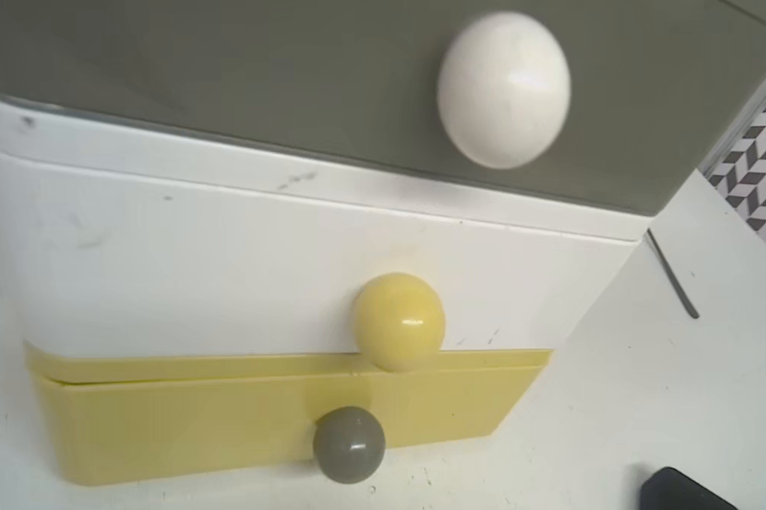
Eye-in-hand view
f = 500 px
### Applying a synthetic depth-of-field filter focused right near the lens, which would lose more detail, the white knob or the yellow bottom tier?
the yellow bottom tier

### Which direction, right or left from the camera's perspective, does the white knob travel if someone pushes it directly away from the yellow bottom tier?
right

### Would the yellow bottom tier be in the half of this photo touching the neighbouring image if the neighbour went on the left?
yes

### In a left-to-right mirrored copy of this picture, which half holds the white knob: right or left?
left

